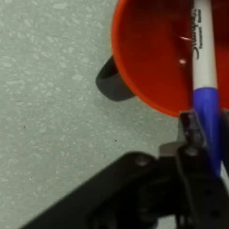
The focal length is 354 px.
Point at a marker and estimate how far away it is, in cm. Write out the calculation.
Position in the image: (205, 62)
Opposite edges: (192, 79), (216, 77)
Apparent size = √((216 - 192)² + (79 - 77)²) = 24 px
Physical size ≈ 1.2 cm
Distance from the camera = focal length · physical size / apparent size = 354 · 1.2 / 24 = 17.7 cm
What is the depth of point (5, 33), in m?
0.264
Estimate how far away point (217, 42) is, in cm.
23.6
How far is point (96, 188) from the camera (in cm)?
10.6
